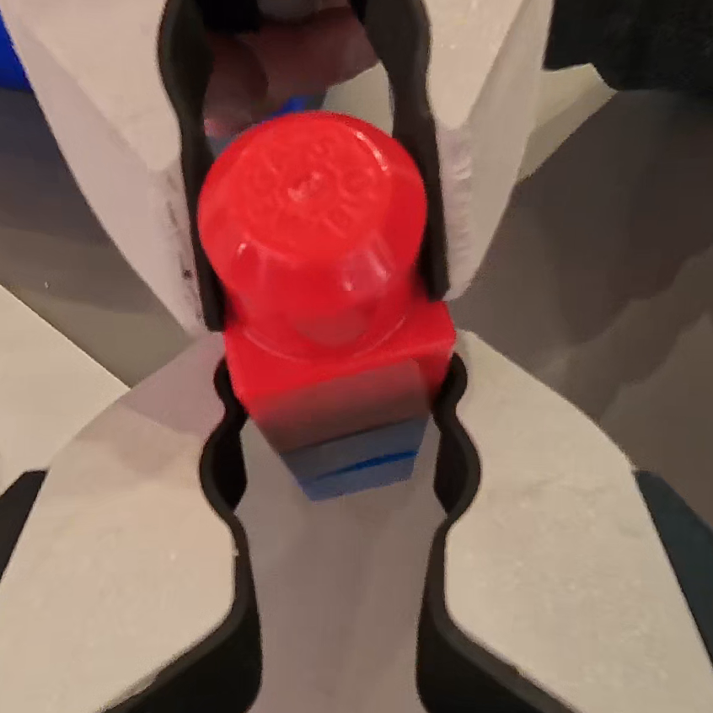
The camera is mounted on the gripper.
Pixel [400, 540] and pixel [496, 90] differ in depth, and the closer of them is pixel [496, 90].
Pixel [452, 384] and pixel [322, 638] differ in depth, and the closer of them is pixel [452, 384].
Pixel [351, 91] and pixel [145, 607] differ in depth, and the closer of them is pixel [145, 607].
The distance of pixel [496, 90] from pixel [145, 607] is about 7.4 centimeters.
